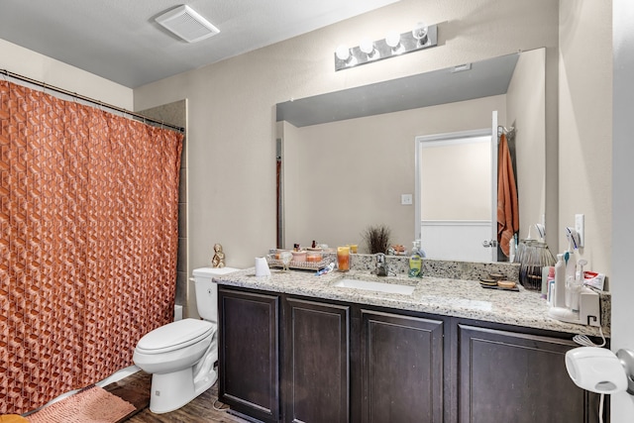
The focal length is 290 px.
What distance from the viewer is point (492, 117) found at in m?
1.60

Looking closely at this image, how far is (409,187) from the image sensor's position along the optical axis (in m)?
1.81

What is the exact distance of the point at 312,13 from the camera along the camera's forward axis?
190 centimetres

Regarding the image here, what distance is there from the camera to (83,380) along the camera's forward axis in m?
1.98

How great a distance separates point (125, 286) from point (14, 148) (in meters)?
1.13

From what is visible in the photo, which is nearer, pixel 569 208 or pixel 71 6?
pixel 569 208

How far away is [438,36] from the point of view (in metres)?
1.71

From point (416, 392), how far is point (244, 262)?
62.6 inches

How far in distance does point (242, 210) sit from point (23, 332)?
148cm

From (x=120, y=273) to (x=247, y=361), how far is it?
4.15ft

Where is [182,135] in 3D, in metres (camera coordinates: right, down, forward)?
(-1.23, -0.70, 2.66)

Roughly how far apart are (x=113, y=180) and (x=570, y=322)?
2730mm

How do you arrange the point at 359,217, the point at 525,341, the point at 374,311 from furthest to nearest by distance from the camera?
the point at 359,217 > the point at 374,311 > the point at 525,341

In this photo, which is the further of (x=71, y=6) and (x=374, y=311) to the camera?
(x=71, y=6)

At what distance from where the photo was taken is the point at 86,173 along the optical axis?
200 centimetres

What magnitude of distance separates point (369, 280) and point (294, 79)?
60.3 inches

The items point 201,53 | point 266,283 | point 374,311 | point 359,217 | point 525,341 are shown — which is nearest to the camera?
point 525,341

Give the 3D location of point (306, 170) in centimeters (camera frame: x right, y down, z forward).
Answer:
(-8, -30, 212)

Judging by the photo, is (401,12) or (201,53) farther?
(201,53)

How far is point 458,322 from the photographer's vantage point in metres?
1.18

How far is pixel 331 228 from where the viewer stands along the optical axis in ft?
6.75

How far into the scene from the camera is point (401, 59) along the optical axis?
1.82 m

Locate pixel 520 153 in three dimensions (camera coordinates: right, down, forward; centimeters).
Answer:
(110, -32, 157)
